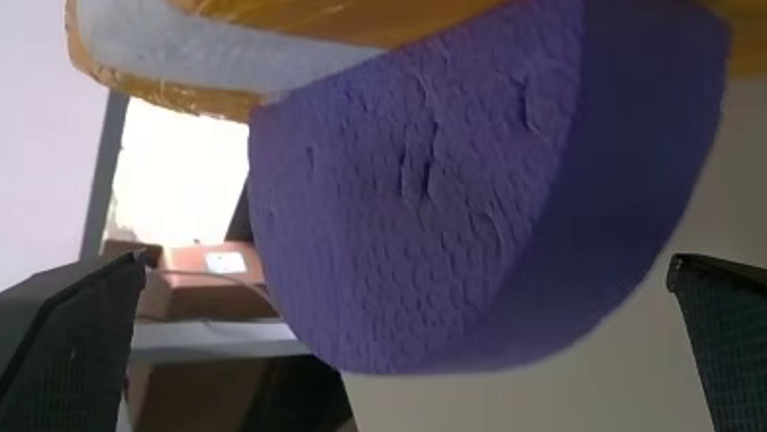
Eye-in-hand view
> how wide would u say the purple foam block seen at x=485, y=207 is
About 0.044 meters
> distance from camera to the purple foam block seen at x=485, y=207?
About 0.095 meters
